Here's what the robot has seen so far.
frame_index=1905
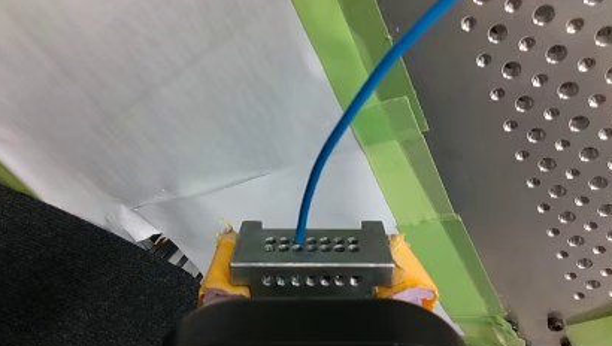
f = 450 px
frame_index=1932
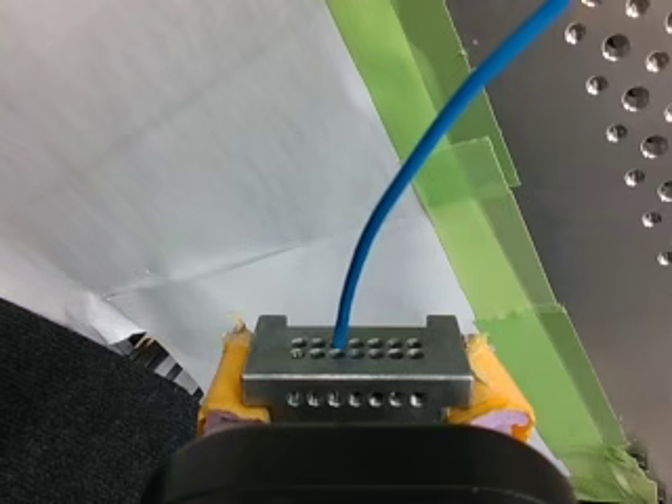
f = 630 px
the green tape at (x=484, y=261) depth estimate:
28.8 centimetres
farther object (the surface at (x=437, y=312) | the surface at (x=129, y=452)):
the surface at (x=129, y=452)
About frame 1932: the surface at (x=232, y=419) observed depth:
10.7 centimetres
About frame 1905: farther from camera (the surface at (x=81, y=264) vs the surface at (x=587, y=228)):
the surface at (x=81, y=264)
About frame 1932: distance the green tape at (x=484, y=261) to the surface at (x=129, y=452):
30.4 centimetres
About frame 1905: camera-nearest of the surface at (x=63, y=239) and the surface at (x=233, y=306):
the surface at (x=233, y=306)
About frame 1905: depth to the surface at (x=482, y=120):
24.5 centimetres
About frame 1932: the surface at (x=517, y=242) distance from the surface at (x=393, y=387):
18.5 centimetres
